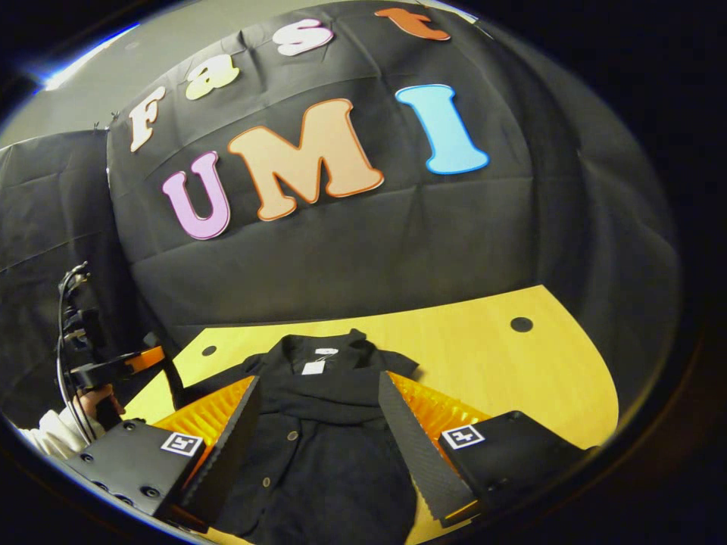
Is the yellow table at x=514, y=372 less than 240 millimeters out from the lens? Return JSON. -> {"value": false}
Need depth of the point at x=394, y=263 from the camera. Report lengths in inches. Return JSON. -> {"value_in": 24.5}
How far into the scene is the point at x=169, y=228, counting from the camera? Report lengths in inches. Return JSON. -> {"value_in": 26.4}
